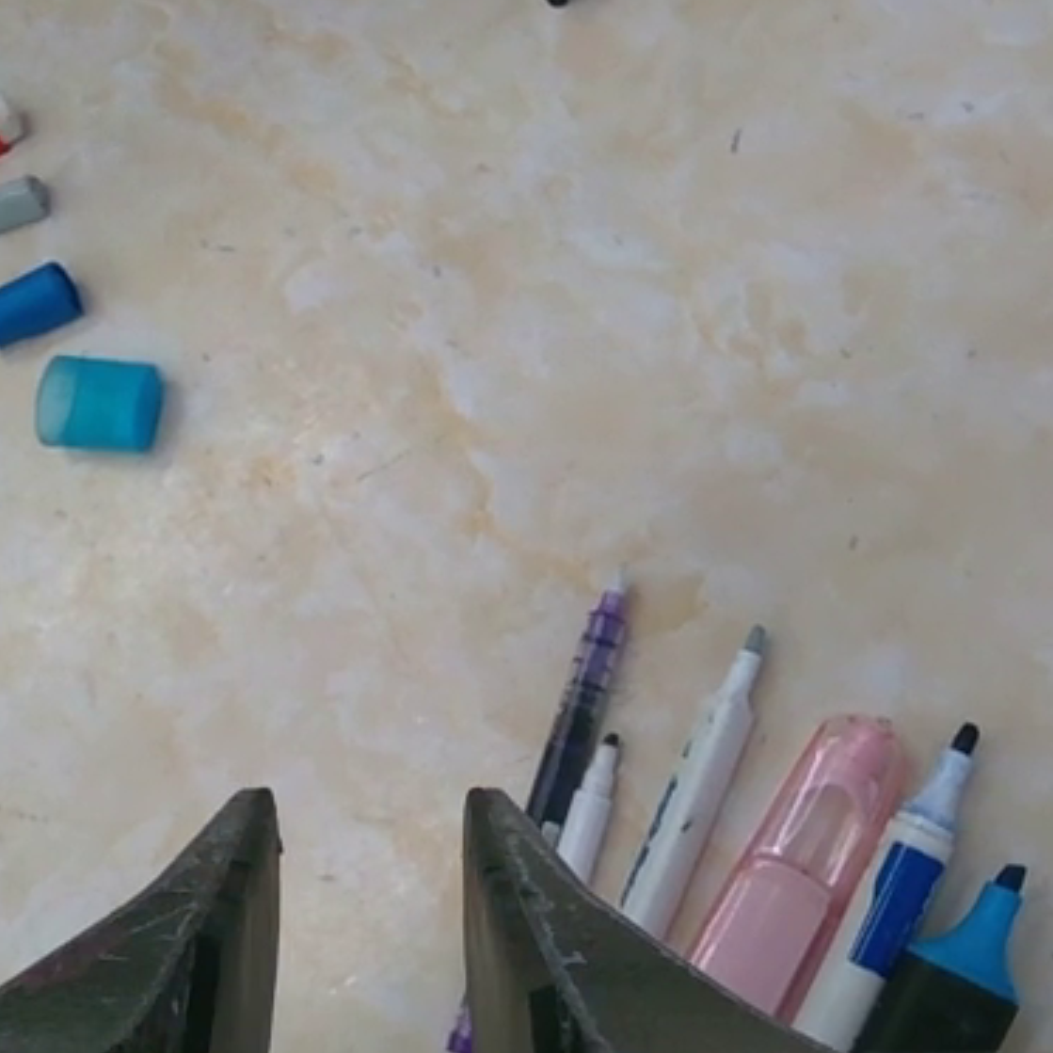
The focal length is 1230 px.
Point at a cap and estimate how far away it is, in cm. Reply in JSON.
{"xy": [100, 396], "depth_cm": 33.6}
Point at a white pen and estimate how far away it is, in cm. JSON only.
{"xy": [715, 743], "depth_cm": 28.0}
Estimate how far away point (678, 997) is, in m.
0.087
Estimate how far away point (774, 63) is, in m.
0.320
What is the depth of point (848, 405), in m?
0.297
